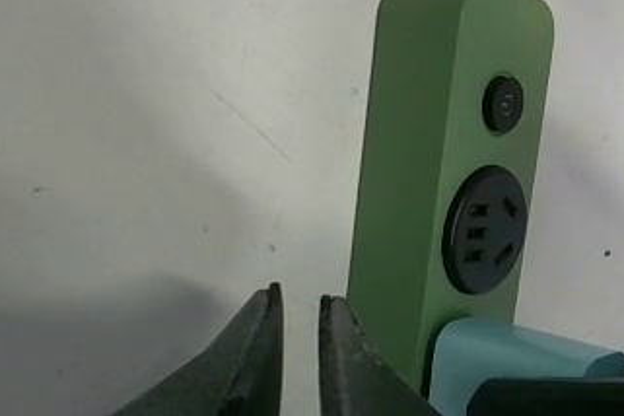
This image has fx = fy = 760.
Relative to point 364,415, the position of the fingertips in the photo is higher.
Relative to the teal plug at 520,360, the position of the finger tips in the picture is higher.
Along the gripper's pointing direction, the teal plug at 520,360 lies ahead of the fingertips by 1.2 centimetres.
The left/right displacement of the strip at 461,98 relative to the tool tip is 3.8 centimetres right.
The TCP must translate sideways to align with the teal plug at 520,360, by 5.2 centimetres right.
